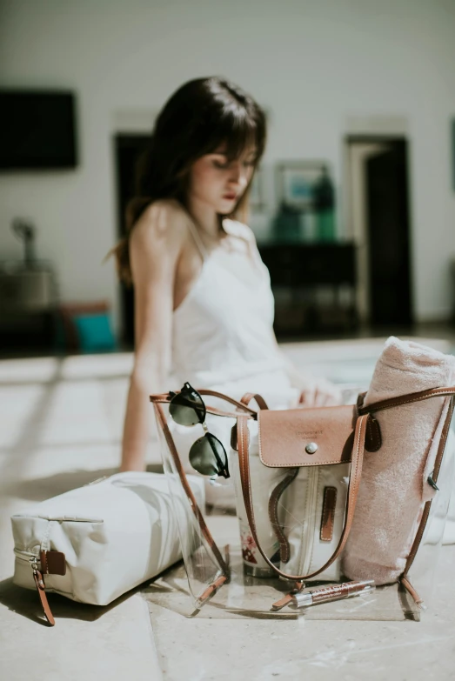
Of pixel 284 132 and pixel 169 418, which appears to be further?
pixel 284 132

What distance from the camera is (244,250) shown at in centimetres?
172

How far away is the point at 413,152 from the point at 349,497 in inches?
310

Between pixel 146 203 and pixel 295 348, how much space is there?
163 inches

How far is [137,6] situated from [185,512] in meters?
7.28

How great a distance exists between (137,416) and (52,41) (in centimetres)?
680

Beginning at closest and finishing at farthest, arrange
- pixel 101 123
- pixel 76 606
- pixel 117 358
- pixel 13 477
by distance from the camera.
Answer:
1. pixel 76 606
2. pixel 13 477
3. pixel 117 358
4. pixel 101 123

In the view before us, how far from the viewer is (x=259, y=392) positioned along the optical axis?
57.9 inches

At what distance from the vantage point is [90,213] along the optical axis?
7.30 meters

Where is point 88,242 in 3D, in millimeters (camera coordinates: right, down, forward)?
(-1433, -1012, 7301)

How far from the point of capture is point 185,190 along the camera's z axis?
64.3 inches

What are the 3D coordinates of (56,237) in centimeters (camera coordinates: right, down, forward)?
(-174, -105, 725)

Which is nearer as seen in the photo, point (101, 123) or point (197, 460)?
point (197, 460)

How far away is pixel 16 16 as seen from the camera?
23.2ft

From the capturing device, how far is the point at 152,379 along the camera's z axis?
1.39 metres

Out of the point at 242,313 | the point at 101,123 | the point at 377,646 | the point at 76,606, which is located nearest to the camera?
the point at 377,646

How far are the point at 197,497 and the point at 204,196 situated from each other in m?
0.74

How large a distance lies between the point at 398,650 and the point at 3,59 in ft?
24.3

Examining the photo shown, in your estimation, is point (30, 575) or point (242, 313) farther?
point (242, 313)

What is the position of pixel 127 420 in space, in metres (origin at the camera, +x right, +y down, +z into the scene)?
(-0.19, 0.15, 1.36)

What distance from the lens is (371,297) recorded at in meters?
9.57

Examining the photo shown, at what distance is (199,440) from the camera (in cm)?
102

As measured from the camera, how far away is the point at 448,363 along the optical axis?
97 centimetres
